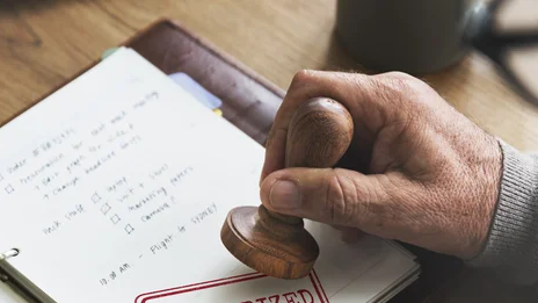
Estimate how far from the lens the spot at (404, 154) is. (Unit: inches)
about 24.2 in
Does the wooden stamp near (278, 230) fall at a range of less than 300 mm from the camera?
no
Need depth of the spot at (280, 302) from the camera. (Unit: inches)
about 23.8 in
